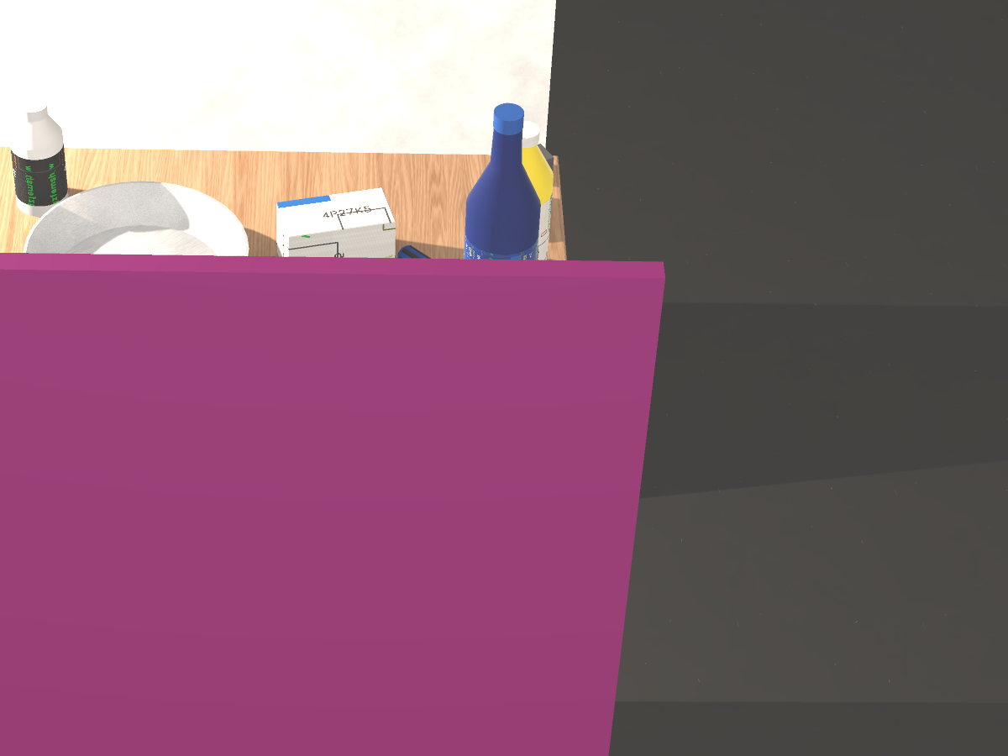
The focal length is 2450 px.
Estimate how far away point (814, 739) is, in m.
3.368
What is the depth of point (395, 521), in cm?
208.2
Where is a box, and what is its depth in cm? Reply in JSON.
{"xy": [337, 226], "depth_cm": 263.5}
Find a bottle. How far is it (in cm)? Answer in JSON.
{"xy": [38, 159], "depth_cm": 268.0}
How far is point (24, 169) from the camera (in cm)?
269.1
